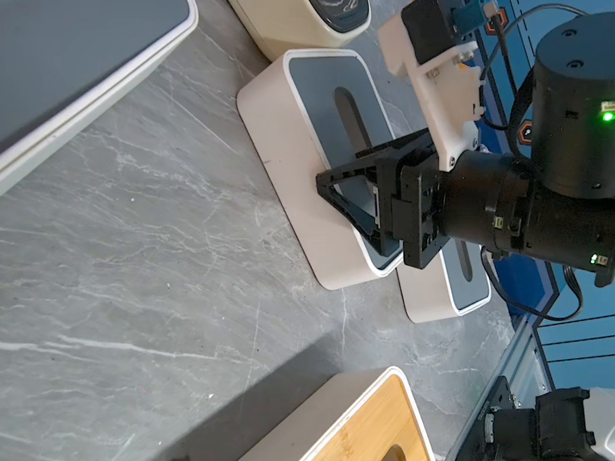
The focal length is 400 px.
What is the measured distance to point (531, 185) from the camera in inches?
8.32

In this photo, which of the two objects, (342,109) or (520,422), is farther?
(520,422)

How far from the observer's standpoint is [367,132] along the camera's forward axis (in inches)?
14.32

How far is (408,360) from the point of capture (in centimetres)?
41.7

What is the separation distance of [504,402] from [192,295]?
19.55 inches

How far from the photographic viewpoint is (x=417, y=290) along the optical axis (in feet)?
1.401

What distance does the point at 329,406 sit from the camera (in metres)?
0.277

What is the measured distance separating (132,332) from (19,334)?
0.159 ft

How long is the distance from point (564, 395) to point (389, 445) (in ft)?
0.967

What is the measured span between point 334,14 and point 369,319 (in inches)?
10.27

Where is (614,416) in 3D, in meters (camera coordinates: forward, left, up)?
(0.368, -0.334, -0.191)

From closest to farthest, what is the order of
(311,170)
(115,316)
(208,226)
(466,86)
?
(466,86) → (115,316) → (208,226) → (311,170)

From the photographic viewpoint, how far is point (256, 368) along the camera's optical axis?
0.956ft

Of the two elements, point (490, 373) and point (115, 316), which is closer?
point (115, 316)

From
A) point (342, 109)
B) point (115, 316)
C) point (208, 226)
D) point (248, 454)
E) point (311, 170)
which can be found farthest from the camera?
point (342, 109)

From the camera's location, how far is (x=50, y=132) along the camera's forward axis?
19.0cm

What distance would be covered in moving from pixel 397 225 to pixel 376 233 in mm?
47

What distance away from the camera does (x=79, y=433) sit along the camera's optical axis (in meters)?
0.218

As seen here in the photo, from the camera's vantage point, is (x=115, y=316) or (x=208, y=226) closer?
(x=115, y=316)

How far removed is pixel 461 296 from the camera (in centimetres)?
41.4

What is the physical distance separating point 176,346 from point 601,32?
0.275 m

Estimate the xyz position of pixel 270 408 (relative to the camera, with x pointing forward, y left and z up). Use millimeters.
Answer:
(291, 25, -120)

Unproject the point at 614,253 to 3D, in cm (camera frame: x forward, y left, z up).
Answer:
(18.6, -16.5, -1.1)
